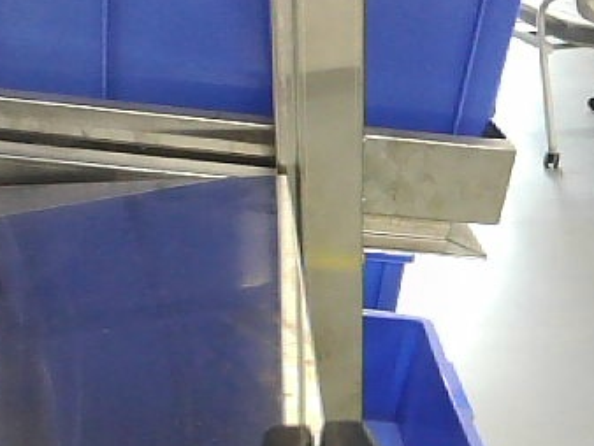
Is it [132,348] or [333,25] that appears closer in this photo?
[132,348]

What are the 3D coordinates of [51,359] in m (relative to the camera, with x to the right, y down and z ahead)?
(-0.117, 0.065, 0.415)

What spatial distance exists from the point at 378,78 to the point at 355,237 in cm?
14.2

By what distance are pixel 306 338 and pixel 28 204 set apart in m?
0.255

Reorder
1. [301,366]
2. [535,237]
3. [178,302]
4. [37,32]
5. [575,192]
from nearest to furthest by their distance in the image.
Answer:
[301,366]
[178,302]
[37,32]
[535,237]
[575,192]

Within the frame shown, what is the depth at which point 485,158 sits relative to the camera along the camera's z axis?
27.52 inches

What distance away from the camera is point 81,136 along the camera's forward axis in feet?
2.196

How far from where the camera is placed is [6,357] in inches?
16.37

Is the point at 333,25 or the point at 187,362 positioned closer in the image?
the point at 187,362

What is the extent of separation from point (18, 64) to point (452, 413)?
670mm

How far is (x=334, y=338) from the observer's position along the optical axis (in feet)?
2.265

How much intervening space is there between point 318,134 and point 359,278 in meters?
0.119

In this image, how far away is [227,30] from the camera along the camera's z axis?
69.3cm

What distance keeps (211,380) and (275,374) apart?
0.029 m

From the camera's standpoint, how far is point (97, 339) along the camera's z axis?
1.416 feet

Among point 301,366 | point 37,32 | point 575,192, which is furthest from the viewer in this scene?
point 575,192

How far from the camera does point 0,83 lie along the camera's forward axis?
2.318ft

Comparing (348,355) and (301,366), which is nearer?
(301,366)

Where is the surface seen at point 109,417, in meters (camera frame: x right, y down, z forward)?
(-0.081, 0.084, 0.373)

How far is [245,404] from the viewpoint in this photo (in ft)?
1.246

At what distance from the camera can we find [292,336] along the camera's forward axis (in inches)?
16.94

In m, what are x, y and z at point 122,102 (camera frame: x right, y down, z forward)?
(-0.134, -0.092, 0.680)

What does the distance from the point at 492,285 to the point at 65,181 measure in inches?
60.39
